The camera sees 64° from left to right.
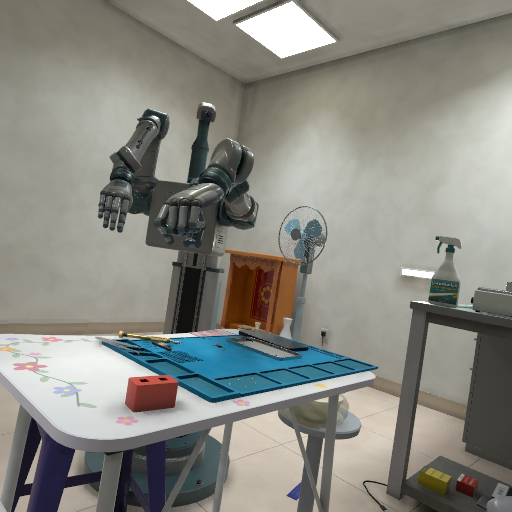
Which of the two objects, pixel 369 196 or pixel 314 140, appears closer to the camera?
pixel 369 196

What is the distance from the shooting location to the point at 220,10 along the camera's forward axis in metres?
3.114

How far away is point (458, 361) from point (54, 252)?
303.5 cm

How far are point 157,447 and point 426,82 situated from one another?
10.209 feet

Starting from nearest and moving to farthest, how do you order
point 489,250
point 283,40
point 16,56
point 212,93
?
1. point 489,250
2. point 16,56
3. point 283,40
4. point 212,93

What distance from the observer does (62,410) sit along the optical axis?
0.428 meters

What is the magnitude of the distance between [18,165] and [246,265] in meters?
2.051

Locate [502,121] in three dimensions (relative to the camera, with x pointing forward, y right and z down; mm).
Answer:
(2680, 1617, -882)

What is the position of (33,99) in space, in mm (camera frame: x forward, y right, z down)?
(2966, -1615, -1136)

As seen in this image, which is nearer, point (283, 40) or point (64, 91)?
point (64, 91)

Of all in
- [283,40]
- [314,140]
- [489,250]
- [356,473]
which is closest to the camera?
[356,473]

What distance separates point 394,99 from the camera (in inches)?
126.74

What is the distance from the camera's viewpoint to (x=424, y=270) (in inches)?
113.62

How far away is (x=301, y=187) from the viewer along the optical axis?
375.6 centimetres

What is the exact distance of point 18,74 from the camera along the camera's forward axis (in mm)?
2881

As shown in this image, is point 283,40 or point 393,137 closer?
point 393,137

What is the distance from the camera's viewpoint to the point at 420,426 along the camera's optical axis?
2408 millimetres

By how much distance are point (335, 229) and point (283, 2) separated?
1742mm

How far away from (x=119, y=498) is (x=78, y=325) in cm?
236.1

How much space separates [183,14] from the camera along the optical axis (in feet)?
10.817

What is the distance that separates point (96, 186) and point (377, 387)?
273.0 centimetres

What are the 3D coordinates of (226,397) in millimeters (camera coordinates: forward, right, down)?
(529, -38, 183)

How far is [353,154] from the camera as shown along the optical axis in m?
3.419
